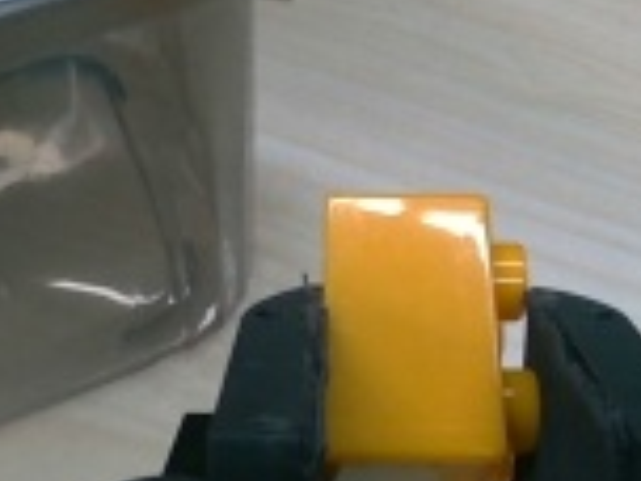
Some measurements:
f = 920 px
distance from camera to pixel (124,322) ... 8.3 inches
distance from camera to pixel (162,322) ... 8.5 inches
distance from camera to pixel (588,116) ... 10.7 inches
distance from camera to pixel (153,360) ... 9.0 inches
distance from camera to pixel (65,18) ... 4.5 inches
distance from camera to pixel (69,297) ... 7.7 inches
